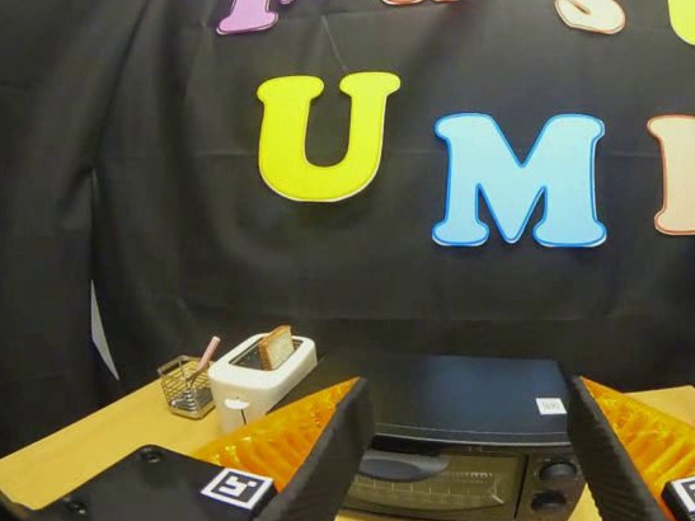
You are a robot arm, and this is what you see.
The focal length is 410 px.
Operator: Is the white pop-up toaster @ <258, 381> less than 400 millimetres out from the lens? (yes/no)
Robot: No.
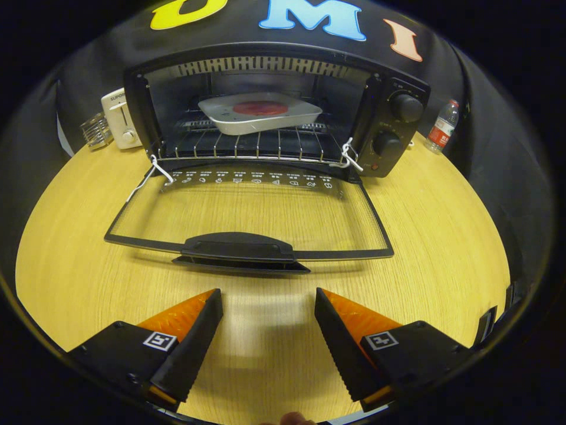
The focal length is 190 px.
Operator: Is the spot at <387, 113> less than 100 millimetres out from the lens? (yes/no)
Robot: No.
